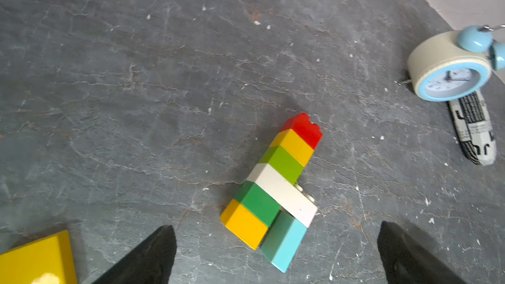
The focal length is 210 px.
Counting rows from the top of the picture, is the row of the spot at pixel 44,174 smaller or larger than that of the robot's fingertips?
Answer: The row number is smaller for the spot at pixel 44,174.
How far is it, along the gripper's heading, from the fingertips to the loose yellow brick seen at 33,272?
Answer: The forward distance from the fingertips along the gripper's pointing direction to the loose yellow brick seen at 33,272 is 1.6cm.
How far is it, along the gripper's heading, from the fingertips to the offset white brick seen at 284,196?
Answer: The forward distance from the fingertips along the gripper's pointing direction to the offset white brick seen at 284,196 is 7.7cm.
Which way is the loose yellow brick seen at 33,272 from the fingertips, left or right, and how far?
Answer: The sideways correction needed to align the end effector with the loose yellow brick seen at 33,272 is 15.3cm left.
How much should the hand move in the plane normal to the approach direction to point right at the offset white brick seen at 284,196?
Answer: The alignment correction needed for the offset white brick seen at 284,196 in the end effector's frame is 0.6cm right and 5.5cm down.
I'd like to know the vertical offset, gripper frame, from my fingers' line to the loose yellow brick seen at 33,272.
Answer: The vertical component of the loose yellow brick seen at 33,272's offset from the gripper axis, in the wrist image, is 5.3cm down.
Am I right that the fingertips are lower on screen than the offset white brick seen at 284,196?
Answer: Yes.
